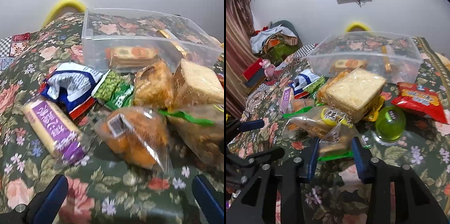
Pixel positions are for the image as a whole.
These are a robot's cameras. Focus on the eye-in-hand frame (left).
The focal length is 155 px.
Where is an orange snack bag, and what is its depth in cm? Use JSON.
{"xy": [135, 138], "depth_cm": 13.6}
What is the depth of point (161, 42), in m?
0.199
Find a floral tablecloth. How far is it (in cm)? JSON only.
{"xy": [105, 221], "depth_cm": 12.1}
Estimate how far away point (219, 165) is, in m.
0.155
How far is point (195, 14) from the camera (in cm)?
124.0
